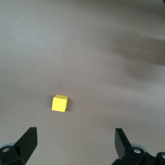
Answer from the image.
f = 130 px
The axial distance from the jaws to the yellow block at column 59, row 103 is 0.328m.
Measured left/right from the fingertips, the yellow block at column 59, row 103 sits 0.083m left.
